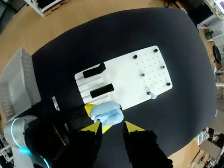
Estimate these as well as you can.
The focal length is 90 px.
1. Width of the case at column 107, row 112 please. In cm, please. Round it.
5 cm
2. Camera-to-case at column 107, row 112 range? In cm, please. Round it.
14 cm
